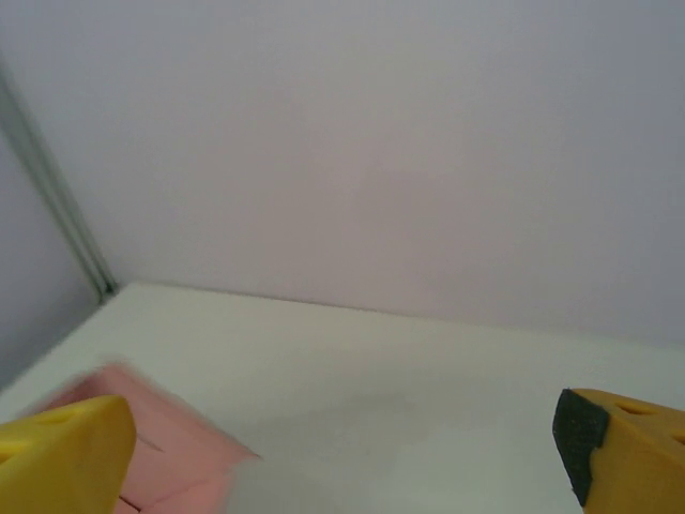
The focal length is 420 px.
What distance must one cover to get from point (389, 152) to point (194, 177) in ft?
1.003

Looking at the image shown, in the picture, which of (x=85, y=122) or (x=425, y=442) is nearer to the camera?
(x=425, y=442)

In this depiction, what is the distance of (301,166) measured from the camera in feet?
1.813

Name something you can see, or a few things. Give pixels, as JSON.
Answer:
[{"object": "paper box", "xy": [177, 466]}]

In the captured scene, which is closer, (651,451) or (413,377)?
(651,451)

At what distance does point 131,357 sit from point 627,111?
70.9 cm

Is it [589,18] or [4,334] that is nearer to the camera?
[589,18]

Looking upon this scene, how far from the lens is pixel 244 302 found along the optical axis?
72.0 cm

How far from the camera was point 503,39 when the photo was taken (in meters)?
0.398

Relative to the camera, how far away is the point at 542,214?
0.482 meters

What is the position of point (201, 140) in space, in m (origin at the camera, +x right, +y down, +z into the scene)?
(-0.200, -0.162, 0.582)

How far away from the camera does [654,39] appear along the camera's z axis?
1.192ft

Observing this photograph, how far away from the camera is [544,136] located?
43.6 centimetres

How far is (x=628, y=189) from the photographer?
17.13 inches

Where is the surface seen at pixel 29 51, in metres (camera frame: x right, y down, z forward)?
(-0.454, -0.294, 0.596)

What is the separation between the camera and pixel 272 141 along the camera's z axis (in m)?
0.546

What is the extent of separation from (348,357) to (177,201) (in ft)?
1.198

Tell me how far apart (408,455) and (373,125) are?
1.229ft
